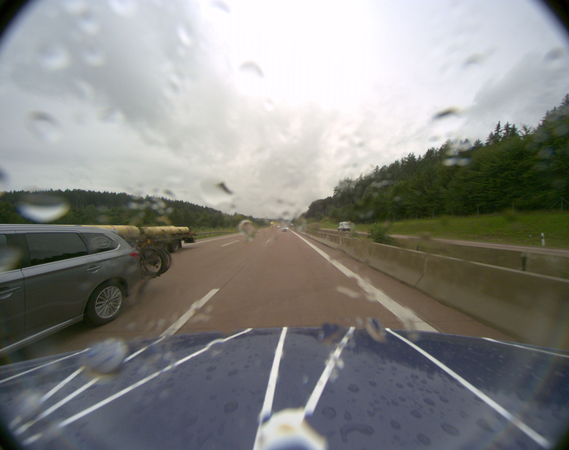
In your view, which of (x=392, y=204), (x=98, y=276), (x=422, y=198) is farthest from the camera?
(x=392, y=204)

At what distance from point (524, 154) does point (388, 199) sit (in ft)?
129

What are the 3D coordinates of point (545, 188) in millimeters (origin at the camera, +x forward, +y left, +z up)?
(25787, -33514, 4929)

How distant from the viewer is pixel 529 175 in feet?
86.4

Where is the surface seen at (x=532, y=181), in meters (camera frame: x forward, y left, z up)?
(26.39, -32.60, 6.02)

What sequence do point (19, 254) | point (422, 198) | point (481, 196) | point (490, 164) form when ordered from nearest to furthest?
point (19, 254) → point (490, 164) → point (481, 196) → point (422, 198)

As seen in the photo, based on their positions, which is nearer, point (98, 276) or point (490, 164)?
point (98, 276)

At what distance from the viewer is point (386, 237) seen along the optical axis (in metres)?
10.00

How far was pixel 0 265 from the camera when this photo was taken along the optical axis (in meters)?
2.39

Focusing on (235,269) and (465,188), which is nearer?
(235,269)

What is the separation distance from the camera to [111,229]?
8.43 metres

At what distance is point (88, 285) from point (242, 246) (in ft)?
43.8

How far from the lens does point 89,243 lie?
329cm

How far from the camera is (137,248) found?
4827 mm

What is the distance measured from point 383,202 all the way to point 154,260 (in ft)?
253

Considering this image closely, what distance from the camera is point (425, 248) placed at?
7.52m

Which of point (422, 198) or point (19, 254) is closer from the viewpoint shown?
point (19, 254)

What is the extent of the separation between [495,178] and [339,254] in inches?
1481

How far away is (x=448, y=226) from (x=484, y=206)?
9.87m

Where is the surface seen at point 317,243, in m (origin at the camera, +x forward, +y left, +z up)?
(16.52, -2.64, -1.34)

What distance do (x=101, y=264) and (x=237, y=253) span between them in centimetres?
937

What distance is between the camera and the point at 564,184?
78.5 feet

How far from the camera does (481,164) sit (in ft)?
115
